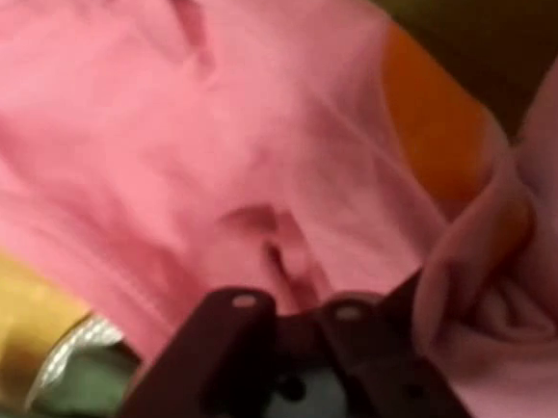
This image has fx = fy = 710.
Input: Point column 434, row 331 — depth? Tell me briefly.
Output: I'd say 122 mm.
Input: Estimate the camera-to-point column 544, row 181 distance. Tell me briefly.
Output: That's 164 mm.
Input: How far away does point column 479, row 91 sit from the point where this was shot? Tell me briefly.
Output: The depth is 215 mm.
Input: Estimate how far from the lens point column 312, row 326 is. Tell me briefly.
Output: That's 121 mm.
